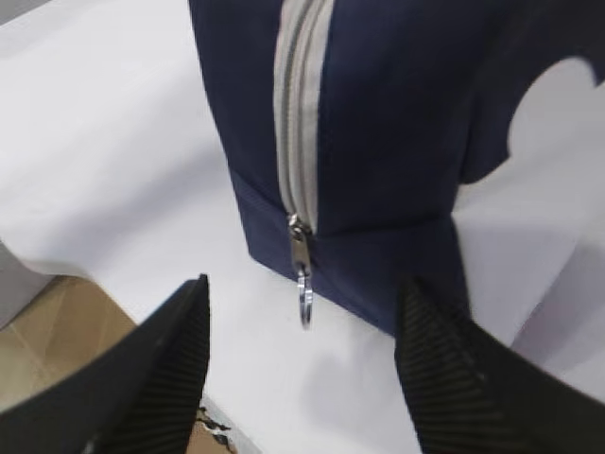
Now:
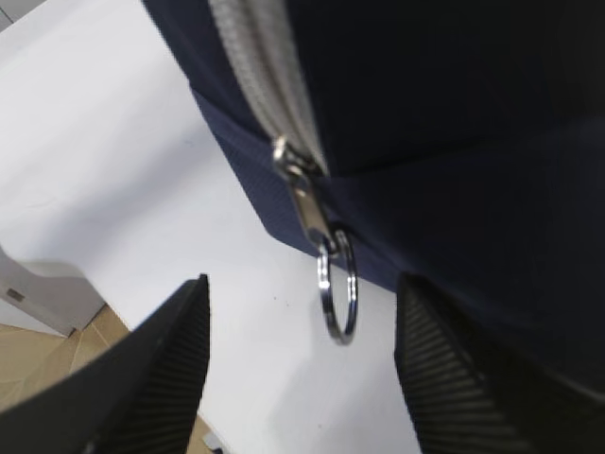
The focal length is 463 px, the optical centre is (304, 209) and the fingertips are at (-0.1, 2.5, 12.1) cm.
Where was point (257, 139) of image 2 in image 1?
[276, 209]
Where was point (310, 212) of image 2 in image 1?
[299, 251]
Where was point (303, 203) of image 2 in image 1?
[297, 247]
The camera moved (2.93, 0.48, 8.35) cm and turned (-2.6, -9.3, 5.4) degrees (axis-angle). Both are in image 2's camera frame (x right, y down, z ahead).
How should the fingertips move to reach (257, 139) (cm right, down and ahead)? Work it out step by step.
Match in image 1: (276, 209)
Lens distortion: small
With the camera's turn undone = (276, 209) rotated by (2.6, 9.3, -5.4) degrees = (350, 187)
Shift in x = 350 - 257 = 93 px
Pixels from centre = 350 - 304 = 46 px
Depth = (focal length · move right - pixels from centre · move ahead) / shift = (463 · 2.93 - 46 · 8.35) / 93 = (1356.59 - 384.1) / 93 = 972.49 / 93 = 10.5 cm
Right of the camera = (x - centre x) · depth / focal length = (257 - 304) · 10.5 / 463 = -1.1 cm
Down from the camera = (y - centre y) · depth / focal length = (139 - 209) · 10.5 / 463 = -1.6 cm
Offset = (right, down, depth) - fingertips = (-1.1, -1.6, 10.5) - (-0.1, 2.5, 12.1) = (-1.0, -4.1, -1.6) cm
Between the fingers? no
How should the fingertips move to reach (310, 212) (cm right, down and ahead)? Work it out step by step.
Match in image 1: (299, 251)
Lens distortion: small
With the camera's turn undone = (299, 251) rotated by (2.6, 9.3, -5.4) degrees = (378, 227)
Shift in x = 378 - 310 = 68 px
Pixels from centre = 378 - 304 = 74 px
Depth = (focal length · move right - pixels from centre · move ahead) / shift = (463 · 2.93 - 74 · 8.35) / 68 = (1356.59 - 617.9) / 68 = 738.69 / 68 = 10.9 cm
Right of the camera = (x - centre x) · depth / focal length = (310 - 304) · 10.9 / 463 = 0.1 cm
Down from the camera = (y - centre y) · depth / focal length = (212 - 209) · 10.9 / 463 = 0.1 cm
Offset = (right, down, depth) - fingertips = (0.1, 0.1, 10.9) - (-0.1, 2.5, 12.1) = (0.2, -2.4, -1.2) cm
Between the fingers? no
